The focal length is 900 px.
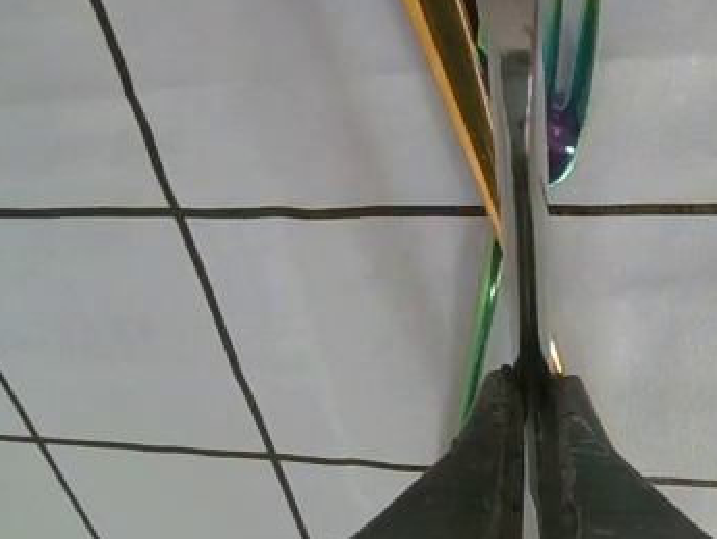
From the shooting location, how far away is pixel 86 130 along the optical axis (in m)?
0.226

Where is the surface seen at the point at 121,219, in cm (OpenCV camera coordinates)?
(-5.7, -1.2, 23.9)

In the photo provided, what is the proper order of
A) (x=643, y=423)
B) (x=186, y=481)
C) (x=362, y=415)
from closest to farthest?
(x=643, y=423) < (x=362, y=415) < (x=186, y=481)

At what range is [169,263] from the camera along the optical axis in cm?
24.2

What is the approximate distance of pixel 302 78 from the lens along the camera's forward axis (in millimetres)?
196

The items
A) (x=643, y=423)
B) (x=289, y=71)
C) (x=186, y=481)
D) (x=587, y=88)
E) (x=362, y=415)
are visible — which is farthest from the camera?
(x=186, y=481)

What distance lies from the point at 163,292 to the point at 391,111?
90 millimetres

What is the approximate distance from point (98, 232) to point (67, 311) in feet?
0.110

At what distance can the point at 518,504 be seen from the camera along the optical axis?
0.291ft

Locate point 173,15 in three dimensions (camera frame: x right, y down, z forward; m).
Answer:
(-0.037, -0.053, 0.199)

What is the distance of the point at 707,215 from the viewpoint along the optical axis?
0.179 metres

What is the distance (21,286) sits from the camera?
267 millimetres

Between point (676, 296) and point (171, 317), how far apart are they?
0.135 m

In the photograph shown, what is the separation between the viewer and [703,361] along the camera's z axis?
199 mm

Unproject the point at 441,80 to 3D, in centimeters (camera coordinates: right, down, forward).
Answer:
(1.7, -3.7, 17.8)

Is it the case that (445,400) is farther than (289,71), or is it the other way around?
(445,400)

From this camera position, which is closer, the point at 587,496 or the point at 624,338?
the point at 587,496

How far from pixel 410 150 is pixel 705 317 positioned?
0.076m

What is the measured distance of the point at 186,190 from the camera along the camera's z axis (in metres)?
0.226

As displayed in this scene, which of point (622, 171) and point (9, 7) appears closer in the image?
point (622, 171)

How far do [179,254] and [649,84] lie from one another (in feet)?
0.417

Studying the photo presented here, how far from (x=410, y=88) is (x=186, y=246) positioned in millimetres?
79

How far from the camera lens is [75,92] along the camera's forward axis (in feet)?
0.725
